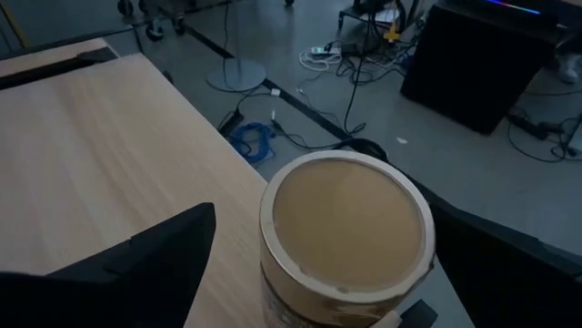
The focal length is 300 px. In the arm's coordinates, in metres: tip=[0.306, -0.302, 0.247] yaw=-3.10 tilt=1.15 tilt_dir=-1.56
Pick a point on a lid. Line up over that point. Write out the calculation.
Lid: at (348, 230)
Going straight down, the gripper lands at: (322, 215)
Gap right in the image ≈ 0.007 m
Gap up in the image ≈ -0.011 m
Image right, in the arm's axes = (cos(yaw), sin(yaw)) = (cos(-3.10), sin(-3.10)) = (-0.999, -0.042)
Image up, in the arm's axes = (-sin(yaw), cos(yaw)) = (0.042, -0.999)
Move = gap right × image right + gap up × image up = 0.007 × (-0.999, -0.042) + (-0.011) × (0.042, -0.999) = (-0.007, 0.011) m
Target = tip + move = (0.306, -0.302) + (-0.007, 0.011) = (0.299, -0.291) m
Distance to move = √((-0.007)² + 0.011²) = 0.013 m
Lined up before moving (within 0.02 m)? 0.013 < 0.02, so yes
